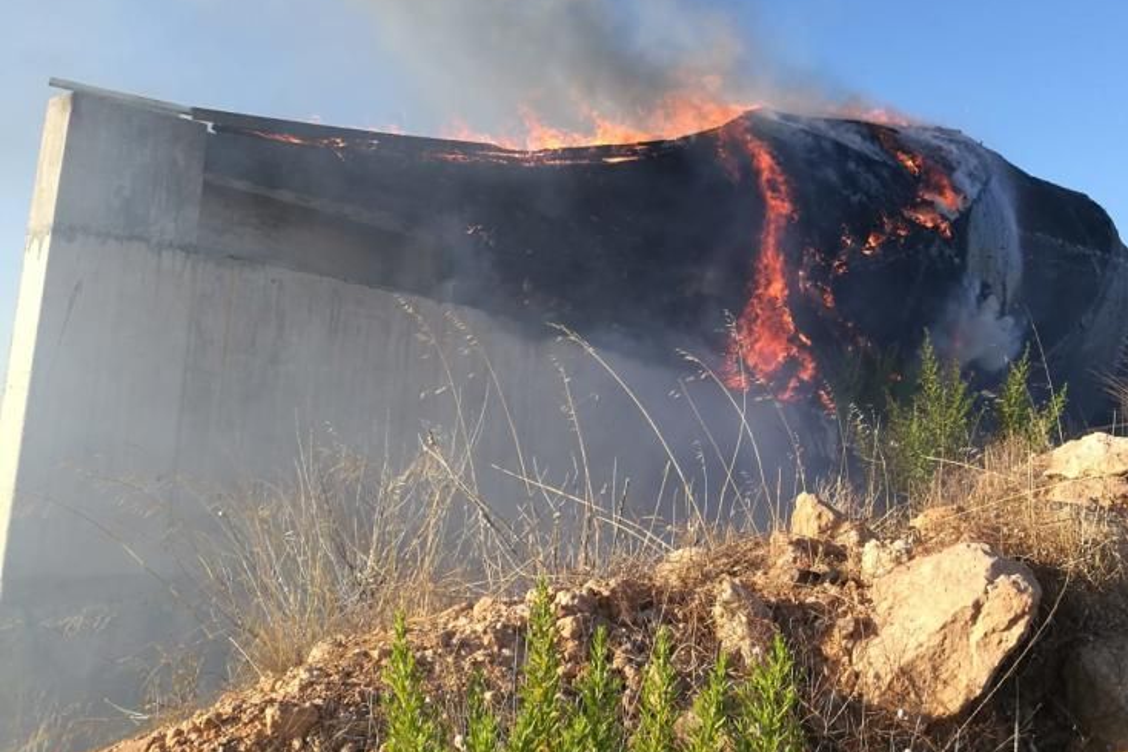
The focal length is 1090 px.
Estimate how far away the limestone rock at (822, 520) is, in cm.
400.8
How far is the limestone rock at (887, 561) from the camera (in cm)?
362.1
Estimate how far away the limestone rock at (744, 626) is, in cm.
326.6
